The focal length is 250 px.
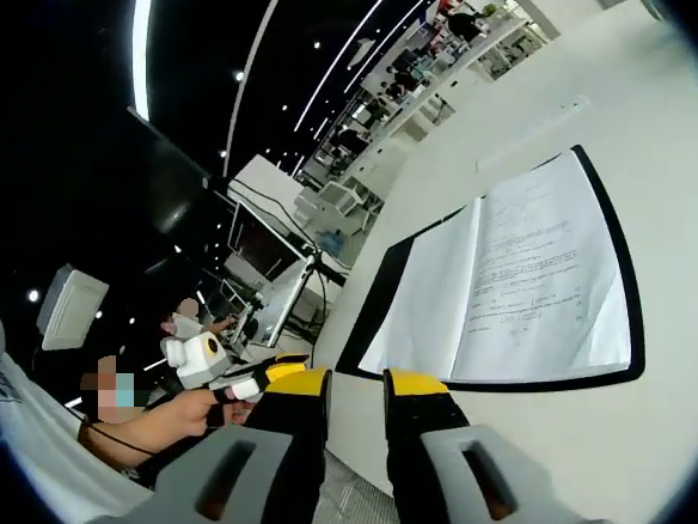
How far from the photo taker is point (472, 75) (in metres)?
1.547

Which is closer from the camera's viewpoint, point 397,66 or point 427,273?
point 427,273

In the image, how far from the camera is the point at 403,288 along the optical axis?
44.8cm

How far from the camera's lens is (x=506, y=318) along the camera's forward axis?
21.5cm

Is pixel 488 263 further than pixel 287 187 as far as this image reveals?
No

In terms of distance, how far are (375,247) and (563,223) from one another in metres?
0.536

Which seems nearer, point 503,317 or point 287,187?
point 503,317

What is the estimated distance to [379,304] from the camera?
0.492 m

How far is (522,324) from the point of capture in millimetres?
193

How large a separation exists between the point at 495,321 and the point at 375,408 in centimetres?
19.9

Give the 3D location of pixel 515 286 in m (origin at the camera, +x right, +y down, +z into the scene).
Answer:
(0.178, 0.026, 0.226)

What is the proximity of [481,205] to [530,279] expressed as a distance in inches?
7.54

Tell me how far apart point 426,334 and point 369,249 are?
457 millimetres

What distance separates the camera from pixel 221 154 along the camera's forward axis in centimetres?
359.5

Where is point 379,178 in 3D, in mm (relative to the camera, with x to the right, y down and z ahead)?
(357, -976, 2837)

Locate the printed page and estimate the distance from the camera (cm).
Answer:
[532,268], 21.7 cm

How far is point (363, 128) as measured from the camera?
17.058 feet

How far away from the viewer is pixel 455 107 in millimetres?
1862
